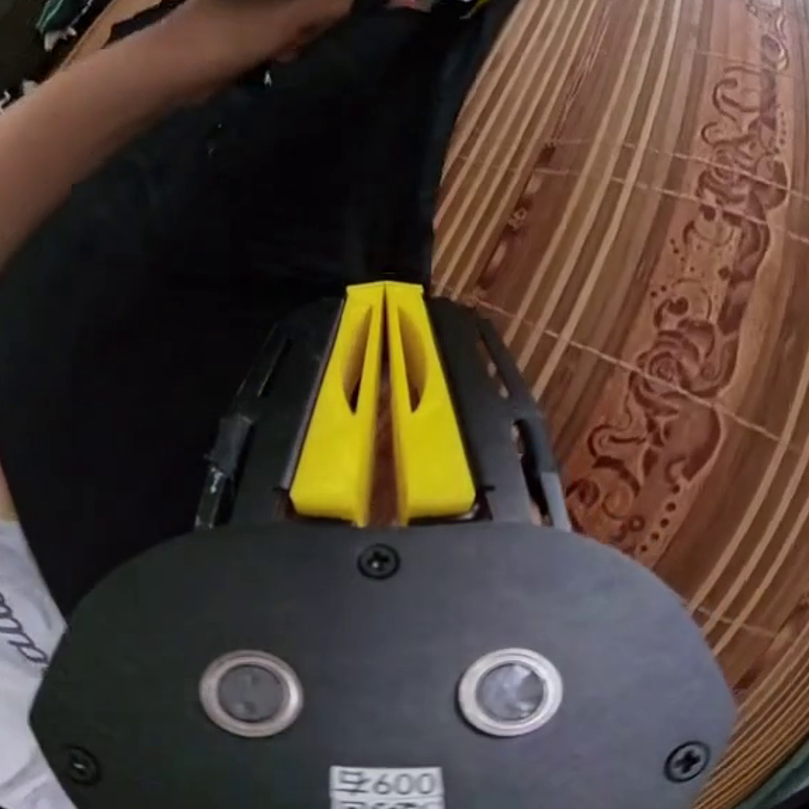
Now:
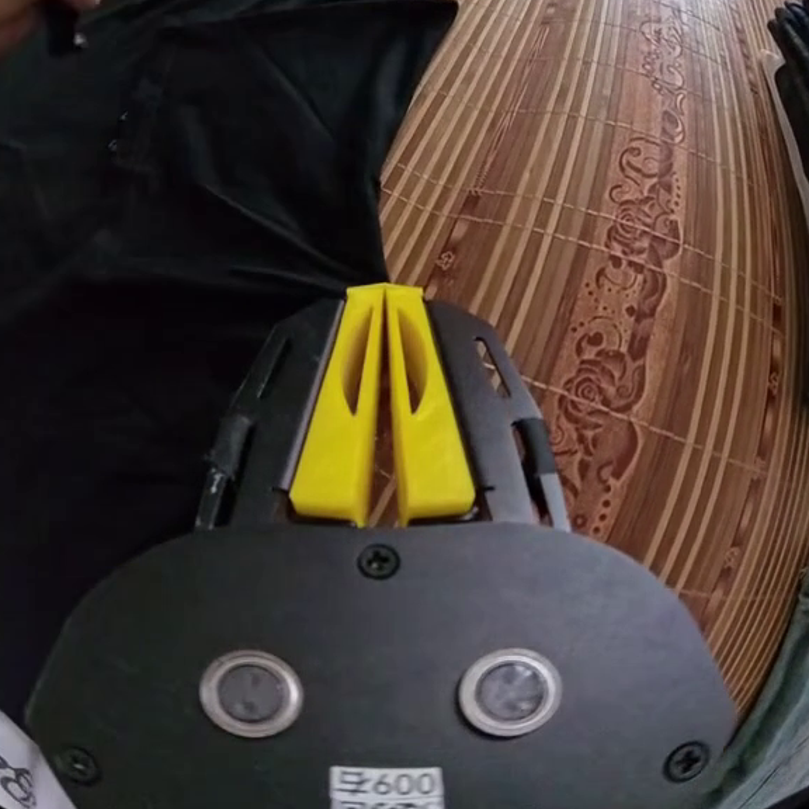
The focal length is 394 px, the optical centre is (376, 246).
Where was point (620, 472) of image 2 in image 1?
[693, 470]
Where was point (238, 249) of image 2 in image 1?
[318, 221]
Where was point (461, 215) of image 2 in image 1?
[535, 169]
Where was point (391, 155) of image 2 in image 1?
[462, 120]
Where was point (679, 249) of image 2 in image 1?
[785, 196]
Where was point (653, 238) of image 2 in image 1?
[754, 183]
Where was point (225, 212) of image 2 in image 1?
[308, 189]
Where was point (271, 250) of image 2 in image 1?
[347, 220]
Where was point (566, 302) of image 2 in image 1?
[646, 262]
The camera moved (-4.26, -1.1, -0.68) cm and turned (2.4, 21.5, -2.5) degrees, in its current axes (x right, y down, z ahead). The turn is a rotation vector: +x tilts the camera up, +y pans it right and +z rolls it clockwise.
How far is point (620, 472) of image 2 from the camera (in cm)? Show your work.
In image 1: (693, 470)
Lens distortion: too large to triangulate
Estimated depth ≈ 14.2 cm
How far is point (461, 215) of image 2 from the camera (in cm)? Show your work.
In image 1: (535, 169)
Lens distortion: too large to triangulate
Estimated depth ≈ 22.4 cm
